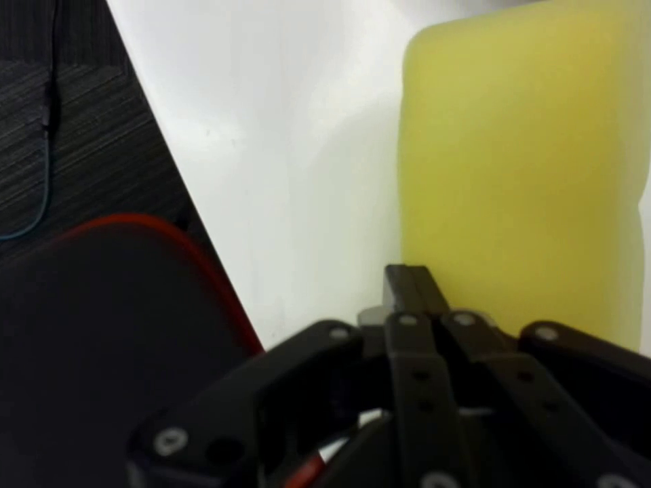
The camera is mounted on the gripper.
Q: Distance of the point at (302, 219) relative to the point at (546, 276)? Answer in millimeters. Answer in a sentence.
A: The Euclidean distance from the point at (546, 276) to the point at (302, 219) measures 124 millimetres.
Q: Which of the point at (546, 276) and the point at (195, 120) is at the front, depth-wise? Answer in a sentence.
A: Looking at the point at (546, 276) and the point at (195, 120), the camera sits closer to the point at (546, 276).
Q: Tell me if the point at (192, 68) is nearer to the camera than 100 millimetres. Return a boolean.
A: false
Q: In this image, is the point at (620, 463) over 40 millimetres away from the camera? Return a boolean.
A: true
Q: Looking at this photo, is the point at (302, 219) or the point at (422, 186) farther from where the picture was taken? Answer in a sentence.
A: For the point at (302, 219) versus the point at (422, 186), the deeper object is the point at (302, 219).
